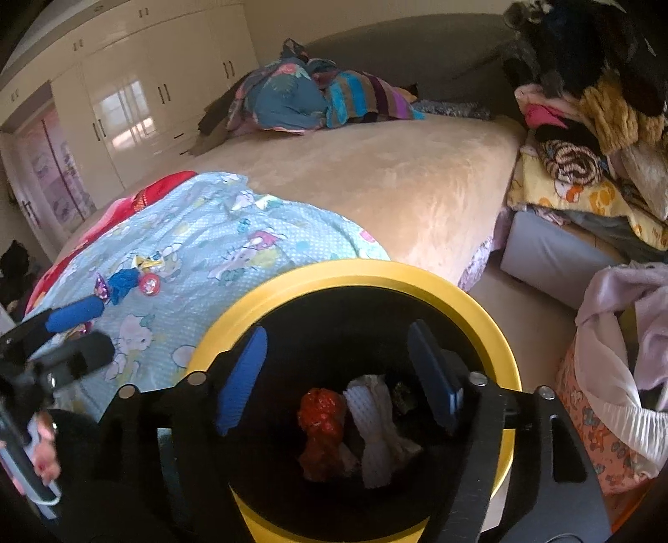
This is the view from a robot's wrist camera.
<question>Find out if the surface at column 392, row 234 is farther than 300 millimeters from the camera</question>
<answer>yep</answer>
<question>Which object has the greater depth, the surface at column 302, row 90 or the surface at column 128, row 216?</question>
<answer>the surface at column 302, row 90</answer>
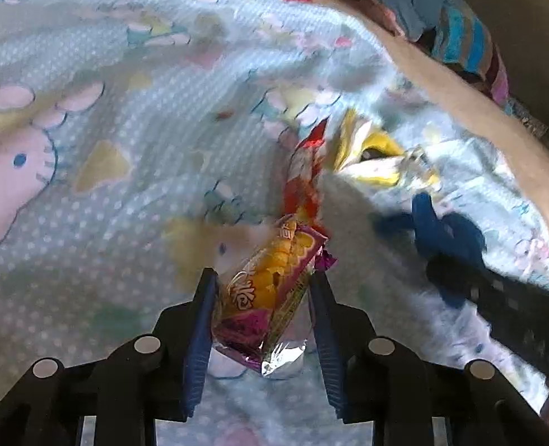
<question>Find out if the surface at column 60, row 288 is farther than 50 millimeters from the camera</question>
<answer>yep</answer>
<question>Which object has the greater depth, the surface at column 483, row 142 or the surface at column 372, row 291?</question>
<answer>the surface at column 483, row 142</answer>
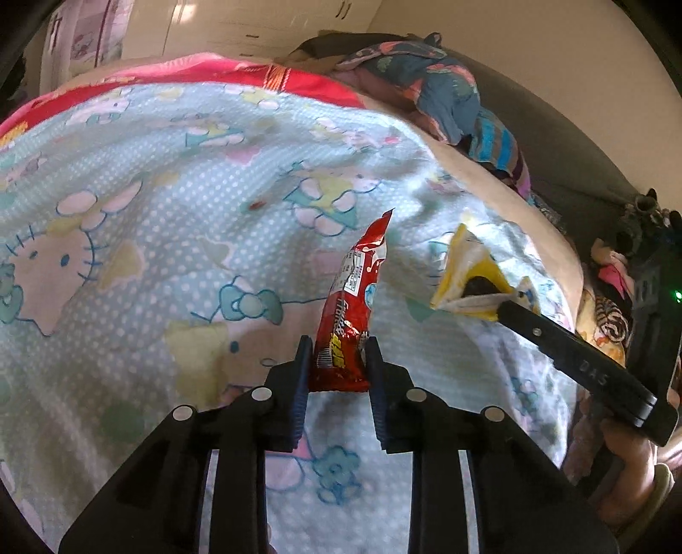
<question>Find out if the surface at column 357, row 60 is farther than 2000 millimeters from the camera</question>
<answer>nope</answer>
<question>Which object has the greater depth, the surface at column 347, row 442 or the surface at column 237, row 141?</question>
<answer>the surface at column 237, row 141</answer>
